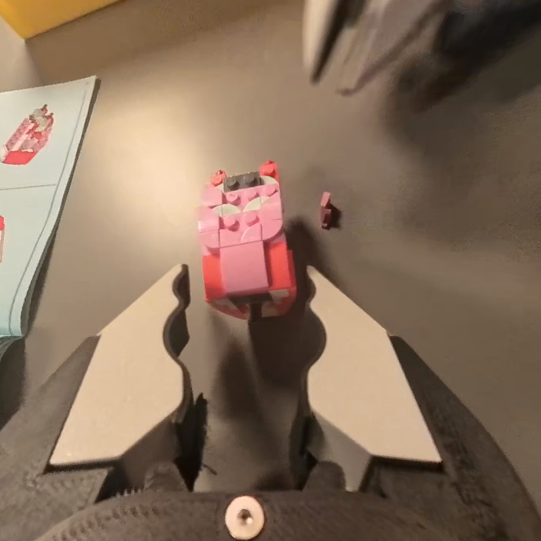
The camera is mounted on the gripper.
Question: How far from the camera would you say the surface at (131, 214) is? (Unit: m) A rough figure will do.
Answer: 0.19 m

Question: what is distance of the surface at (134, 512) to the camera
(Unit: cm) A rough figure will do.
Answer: 5 cm

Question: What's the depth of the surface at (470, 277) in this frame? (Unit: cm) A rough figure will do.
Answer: 15 cm

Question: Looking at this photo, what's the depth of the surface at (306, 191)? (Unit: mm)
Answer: 179 mm

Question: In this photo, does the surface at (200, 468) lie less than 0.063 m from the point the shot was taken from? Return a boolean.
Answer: false

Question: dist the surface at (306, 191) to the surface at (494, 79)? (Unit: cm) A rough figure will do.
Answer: 12 cm

